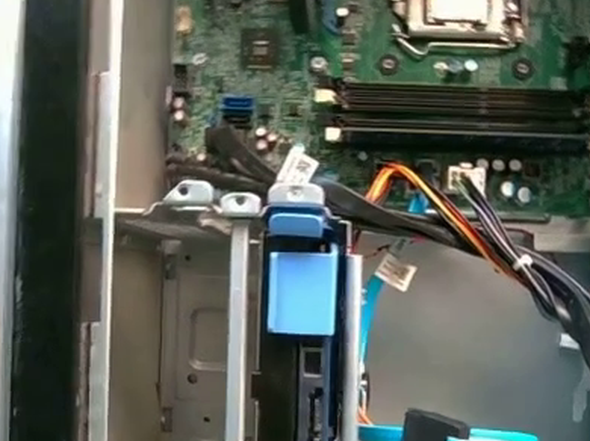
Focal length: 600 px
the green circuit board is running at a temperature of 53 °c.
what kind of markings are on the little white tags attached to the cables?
they have small dark printed markings on them.
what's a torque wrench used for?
it's used to tighten bolts or nuts to a set amount of torque.
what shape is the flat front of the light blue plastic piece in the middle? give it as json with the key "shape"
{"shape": "rectangle"}
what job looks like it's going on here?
it looks like someone is working on the inside of an open computer, maybe fitting or removing a part.
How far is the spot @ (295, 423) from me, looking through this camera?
Around 7.5 inches
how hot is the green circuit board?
the green circuit board is at 53 °c.
